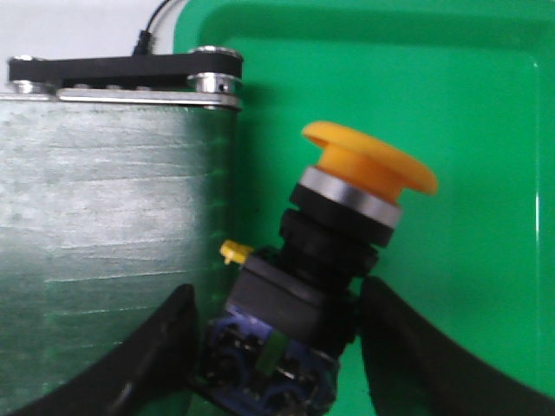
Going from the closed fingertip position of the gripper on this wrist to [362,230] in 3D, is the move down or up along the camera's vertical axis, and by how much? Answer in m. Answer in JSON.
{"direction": "up", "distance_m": 0.024}

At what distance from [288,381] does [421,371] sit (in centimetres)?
3.8

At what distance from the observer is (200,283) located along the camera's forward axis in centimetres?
20.0

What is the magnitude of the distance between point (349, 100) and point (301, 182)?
0.180 meters

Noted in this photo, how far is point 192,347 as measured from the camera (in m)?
0.103

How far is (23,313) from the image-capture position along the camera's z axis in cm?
19.0

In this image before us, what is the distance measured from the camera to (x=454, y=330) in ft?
0.943

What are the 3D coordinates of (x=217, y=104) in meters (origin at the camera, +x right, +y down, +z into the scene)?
(-0.028, -0.045, 0.205)

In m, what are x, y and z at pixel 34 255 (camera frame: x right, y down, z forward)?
(-0.107, 0.025, 0.192)

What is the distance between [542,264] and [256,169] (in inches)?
8.10

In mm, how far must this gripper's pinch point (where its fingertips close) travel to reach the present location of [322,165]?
42

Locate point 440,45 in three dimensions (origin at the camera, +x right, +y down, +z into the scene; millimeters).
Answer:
(111, -102, 289)

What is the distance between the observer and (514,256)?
29.4 centimetres

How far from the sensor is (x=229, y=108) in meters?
0.209

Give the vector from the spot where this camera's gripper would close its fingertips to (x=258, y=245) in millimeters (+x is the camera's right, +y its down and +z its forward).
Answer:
(-13, -1, 157)

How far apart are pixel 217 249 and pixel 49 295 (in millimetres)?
76

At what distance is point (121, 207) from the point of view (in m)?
0.197

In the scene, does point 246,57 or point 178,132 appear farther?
point 246,57

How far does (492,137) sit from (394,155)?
0.728 feet

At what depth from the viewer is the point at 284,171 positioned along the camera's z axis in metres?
0.276

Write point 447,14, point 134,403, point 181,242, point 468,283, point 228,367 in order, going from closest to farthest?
point 134,403, point 228,367, point 181,242, point 447,14, point 468,283

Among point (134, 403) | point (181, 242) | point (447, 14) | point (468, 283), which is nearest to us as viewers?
point (134, 403)

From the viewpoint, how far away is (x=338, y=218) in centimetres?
10.7

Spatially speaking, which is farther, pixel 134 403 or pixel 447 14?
pixel 447 14

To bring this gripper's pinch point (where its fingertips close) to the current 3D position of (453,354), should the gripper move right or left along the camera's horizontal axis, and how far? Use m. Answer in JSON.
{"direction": "right", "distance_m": 0.029}

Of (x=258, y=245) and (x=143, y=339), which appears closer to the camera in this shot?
(x=143, y=339)

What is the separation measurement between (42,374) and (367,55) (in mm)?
255
